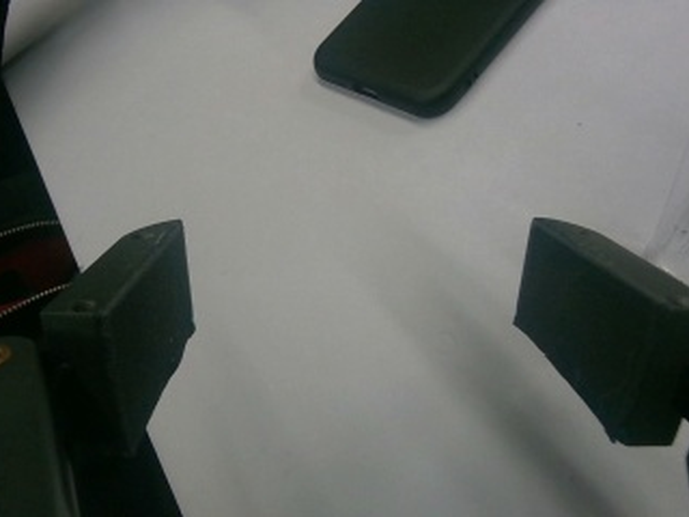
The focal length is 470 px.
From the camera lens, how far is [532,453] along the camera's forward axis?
12.4 cm

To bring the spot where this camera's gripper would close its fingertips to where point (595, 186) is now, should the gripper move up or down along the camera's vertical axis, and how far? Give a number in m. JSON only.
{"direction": "up", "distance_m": 0.031}

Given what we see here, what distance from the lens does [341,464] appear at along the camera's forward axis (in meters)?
0.139

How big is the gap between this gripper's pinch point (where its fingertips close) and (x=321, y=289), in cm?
5.9

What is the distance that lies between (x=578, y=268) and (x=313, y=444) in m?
0.096

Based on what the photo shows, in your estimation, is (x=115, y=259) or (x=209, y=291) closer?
(x=115, y=259)

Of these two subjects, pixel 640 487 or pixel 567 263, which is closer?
pixel 567 263

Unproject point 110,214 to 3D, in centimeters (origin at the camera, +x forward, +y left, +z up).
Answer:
(23.9, 12.3, 2.3)

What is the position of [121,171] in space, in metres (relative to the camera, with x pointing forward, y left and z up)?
(0.253, 0.124, 0.048)

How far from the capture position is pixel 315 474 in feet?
0.462

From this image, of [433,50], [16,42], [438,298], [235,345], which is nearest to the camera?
[438,298]

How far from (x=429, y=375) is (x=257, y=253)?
8.6 centimetres

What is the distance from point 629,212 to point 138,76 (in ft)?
0.940

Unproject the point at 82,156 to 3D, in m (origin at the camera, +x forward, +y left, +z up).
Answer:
(0.276, 0.159, 0.062)

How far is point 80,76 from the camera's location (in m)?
0.329

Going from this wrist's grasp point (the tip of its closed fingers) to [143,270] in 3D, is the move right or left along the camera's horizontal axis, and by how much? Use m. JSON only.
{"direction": "left", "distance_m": 0.039}

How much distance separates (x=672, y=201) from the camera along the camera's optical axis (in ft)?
0.455

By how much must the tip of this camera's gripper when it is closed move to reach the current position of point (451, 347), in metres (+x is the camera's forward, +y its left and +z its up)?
(0.031, -0.029, -0.019)

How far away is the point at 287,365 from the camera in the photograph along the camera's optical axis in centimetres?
16.1

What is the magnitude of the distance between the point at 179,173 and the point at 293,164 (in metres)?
0.067

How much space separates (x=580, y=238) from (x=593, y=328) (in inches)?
0.73

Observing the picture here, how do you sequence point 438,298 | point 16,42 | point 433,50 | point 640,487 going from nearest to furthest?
point 640,487 < point 438,298 < point 433,50 < point 16,42

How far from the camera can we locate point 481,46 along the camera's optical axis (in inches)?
7.29

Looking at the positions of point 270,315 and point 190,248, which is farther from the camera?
point 190,248

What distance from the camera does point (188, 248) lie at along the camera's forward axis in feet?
0.673

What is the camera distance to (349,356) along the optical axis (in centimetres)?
15.4

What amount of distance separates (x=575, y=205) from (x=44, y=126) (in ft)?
1.100
